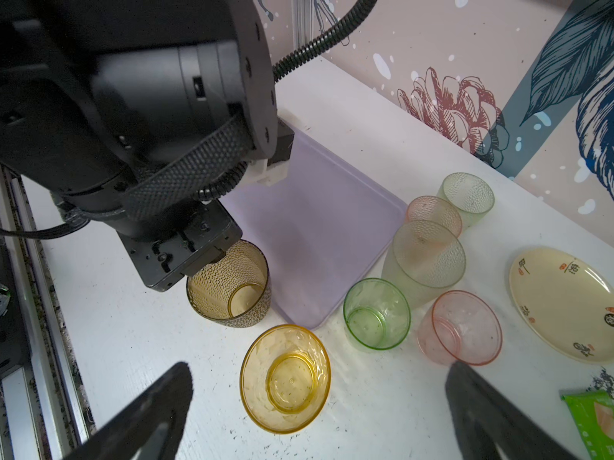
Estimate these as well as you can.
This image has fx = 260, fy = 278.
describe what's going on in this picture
a black robot arm reaches over a white table near a brownish textured glass, with other tinted glasses, a lilac tray and a plate around it and a flowery wall behind.
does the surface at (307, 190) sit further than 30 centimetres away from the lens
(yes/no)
Yes.
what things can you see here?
there are several coloured glasses, a pale purple tray, a cream plate with a floral pattern, a green packet and a black robot arm on a white table.
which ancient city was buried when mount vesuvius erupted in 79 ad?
pompeii
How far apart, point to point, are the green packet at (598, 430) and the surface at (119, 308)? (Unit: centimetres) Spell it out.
Fifty-nine centimetres.
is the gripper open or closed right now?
it's open
